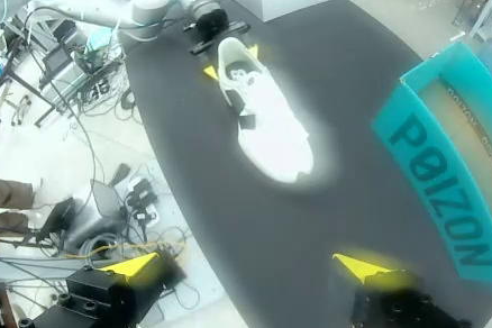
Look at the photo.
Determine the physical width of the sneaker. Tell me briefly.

Measured across, the sneaker comes to 9.3 cm.

